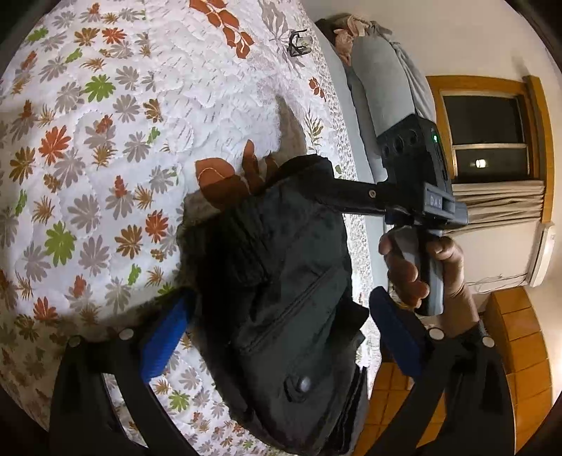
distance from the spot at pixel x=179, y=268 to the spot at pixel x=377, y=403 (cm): 215.6
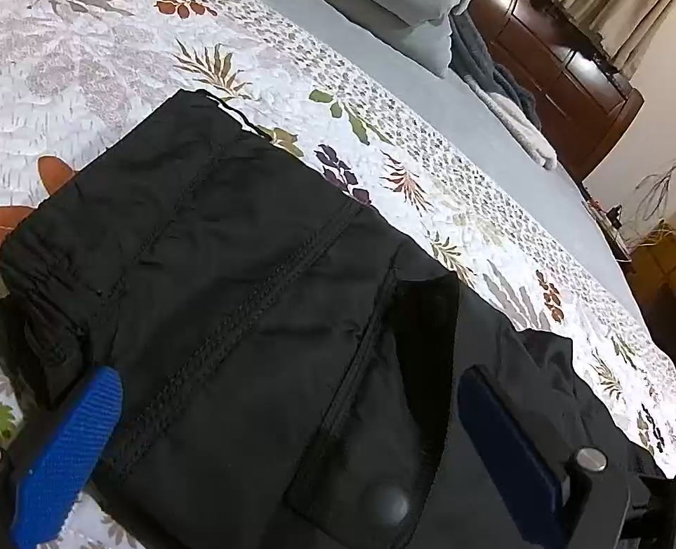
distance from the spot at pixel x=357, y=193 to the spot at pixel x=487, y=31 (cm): 170.3
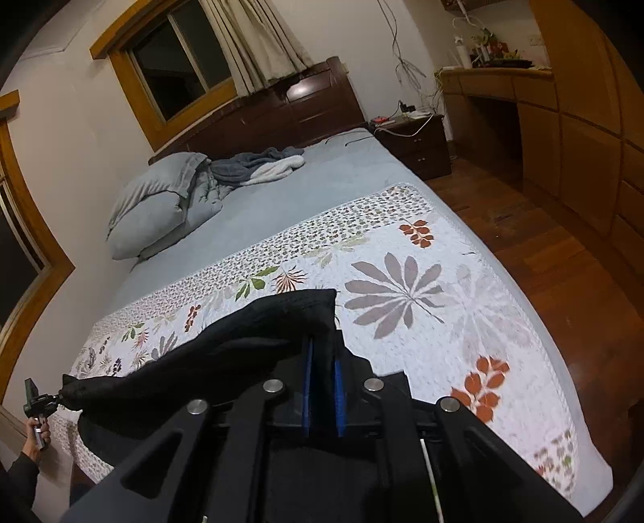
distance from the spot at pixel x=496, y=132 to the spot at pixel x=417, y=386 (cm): 196.0
